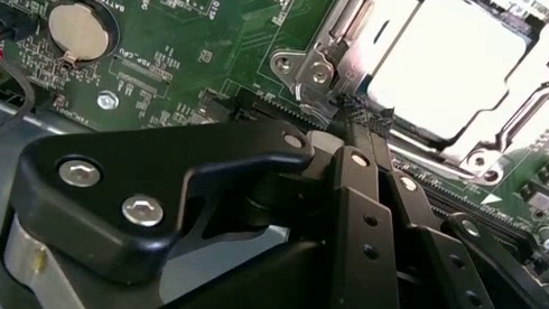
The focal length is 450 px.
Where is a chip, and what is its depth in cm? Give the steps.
Position in the image: (449, 62)
Edges: (412, 124), (486, 13)
Apparent size = sqrt((486 - 412)^2 + (124 - 13)^2) = 133 px
Actual size ≈ 4.4 cm
Distance from the camera = focal length * actual size / apparent size = 450 * 4.4 / 133 = 14.9 cm
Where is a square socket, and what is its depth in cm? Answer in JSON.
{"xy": [335, 28], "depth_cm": 14.4}
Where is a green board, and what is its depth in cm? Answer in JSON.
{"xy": [224, 18], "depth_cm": 15.0}
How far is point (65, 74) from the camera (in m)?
0.16
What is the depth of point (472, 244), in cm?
11.0
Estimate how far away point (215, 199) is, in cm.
9.7
